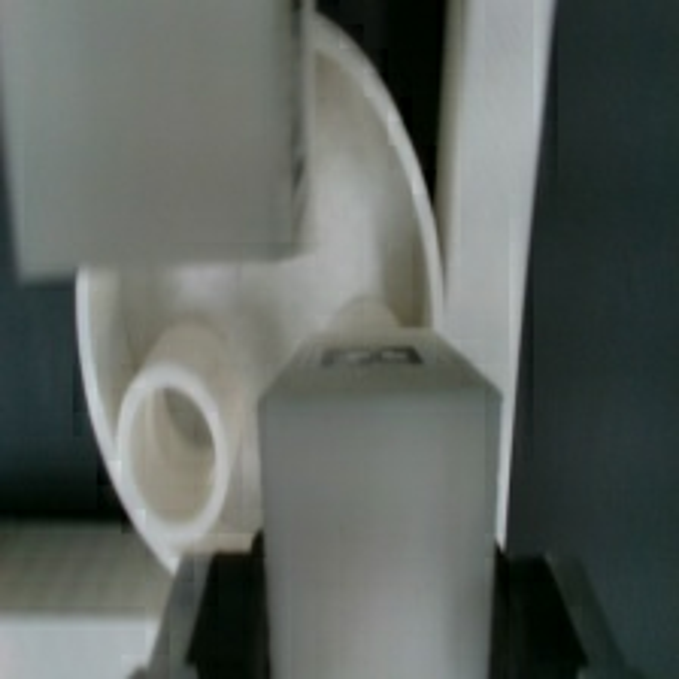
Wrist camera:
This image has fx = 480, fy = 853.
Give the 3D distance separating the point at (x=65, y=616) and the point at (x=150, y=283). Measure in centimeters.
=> 6.6 centimeters
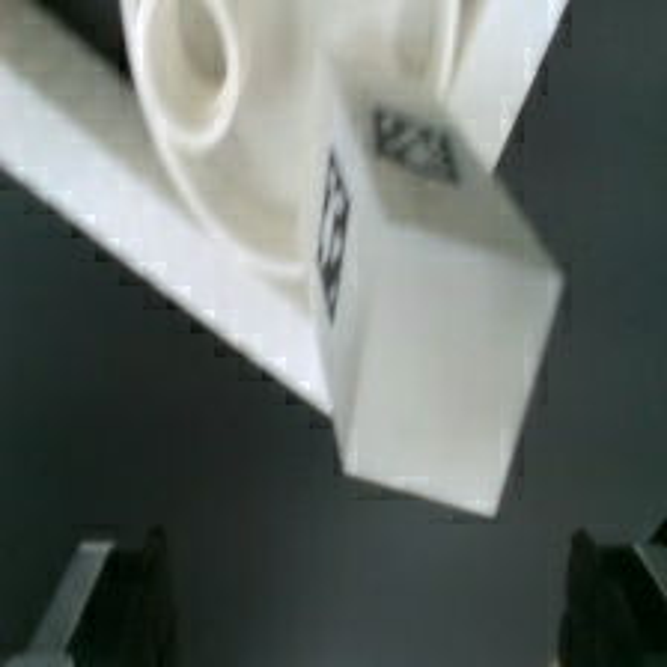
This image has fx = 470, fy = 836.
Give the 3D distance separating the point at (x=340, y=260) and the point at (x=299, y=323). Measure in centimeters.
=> 6.9 centimeters
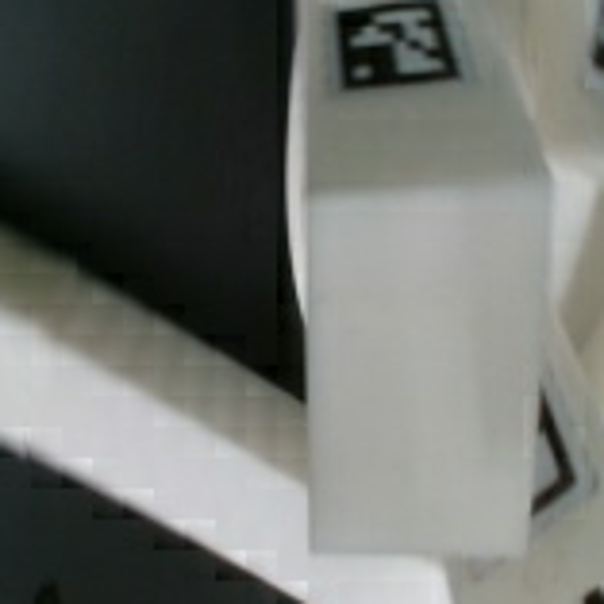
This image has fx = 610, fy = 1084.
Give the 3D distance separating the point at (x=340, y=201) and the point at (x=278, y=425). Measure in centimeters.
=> 9.8 centimeters
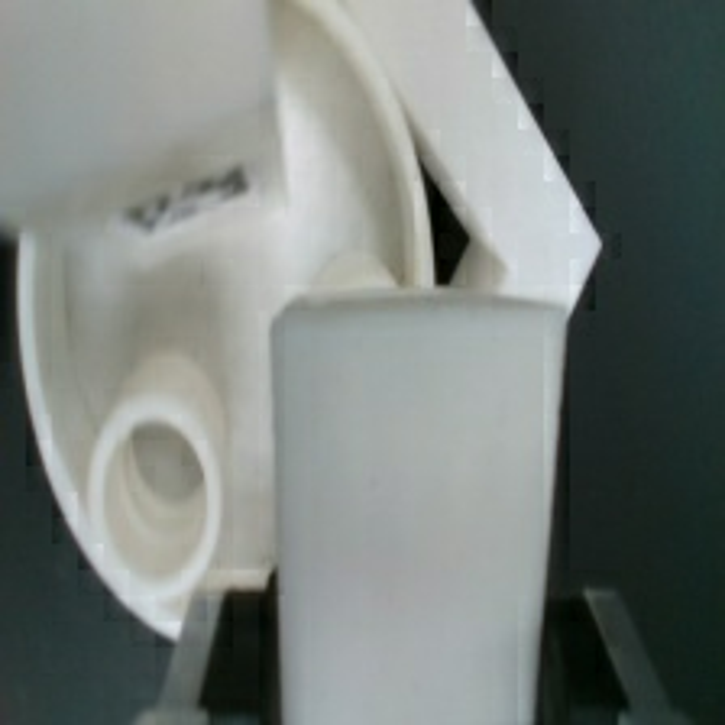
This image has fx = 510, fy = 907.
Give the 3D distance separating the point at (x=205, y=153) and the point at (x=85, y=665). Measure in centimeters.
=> 14.1 centimeters
